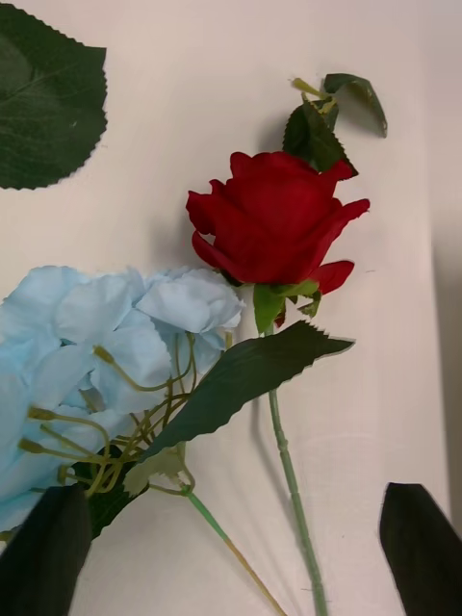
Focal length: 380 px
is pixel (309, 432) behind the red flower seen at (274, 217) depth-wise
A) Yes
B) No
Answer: A) Yes
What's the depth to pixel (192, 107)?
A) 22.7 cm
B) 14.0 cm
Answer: A) 22.7 cm
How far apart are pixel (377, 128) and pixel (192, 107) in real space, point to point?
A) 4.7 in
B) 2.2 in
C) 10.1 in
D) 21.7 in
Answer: A) 4.7 in
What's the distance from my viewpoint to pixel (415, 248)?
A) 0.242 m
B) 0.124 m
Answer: A) 0.242 m
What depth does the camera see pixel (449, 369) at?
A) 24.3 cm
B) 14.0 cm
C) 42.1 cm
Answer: A) 24.3 cm
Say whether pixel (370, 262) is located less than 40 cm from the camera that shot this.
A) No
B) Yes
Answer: B) Yes
